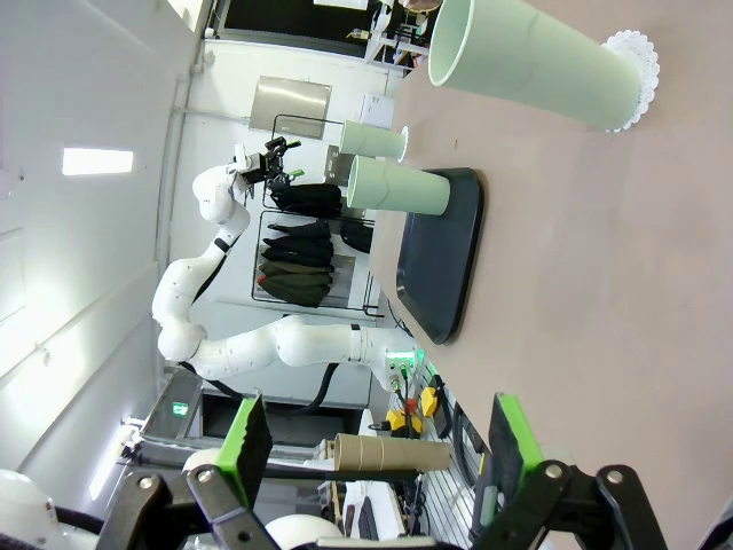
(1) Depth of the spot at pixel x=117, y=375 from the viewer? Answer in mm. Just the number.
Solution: 3169
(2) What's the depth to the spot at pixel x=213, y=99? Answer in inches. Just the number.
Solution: 152.6
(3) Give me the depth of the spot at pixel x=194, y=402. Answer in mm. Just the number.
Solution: 4654
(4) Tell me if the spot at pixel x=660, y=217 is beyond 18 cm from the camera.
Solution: yep
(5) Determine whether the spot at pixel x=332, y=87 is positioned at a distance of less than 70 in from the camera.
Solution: nope
